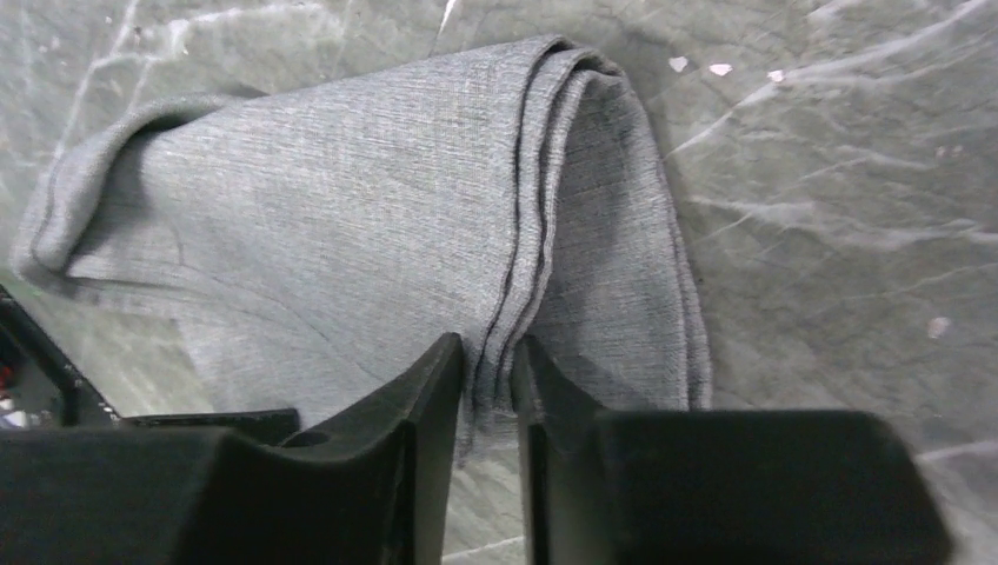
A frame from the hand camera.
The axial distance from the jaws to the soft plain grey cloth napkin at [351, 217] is 4 cm.
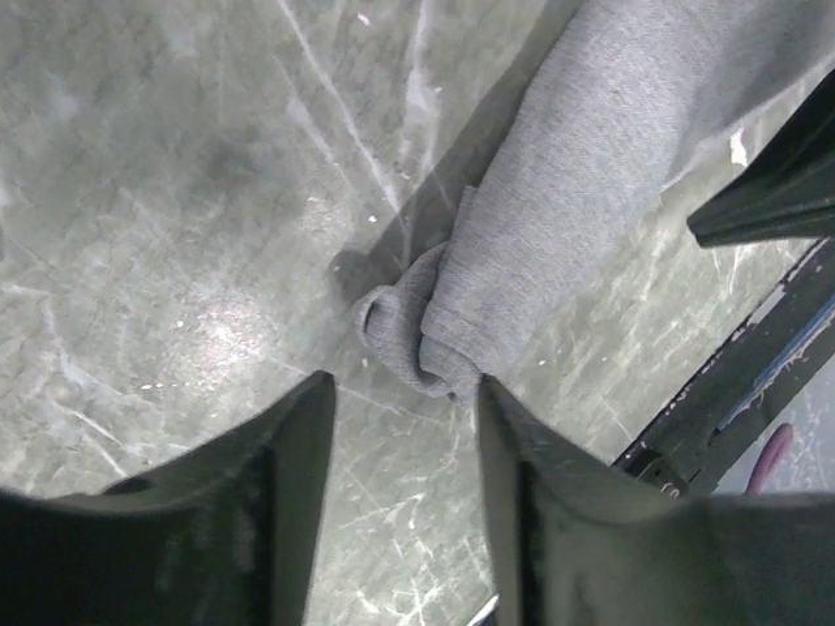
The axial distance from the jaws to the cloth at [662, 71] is 12 cm.
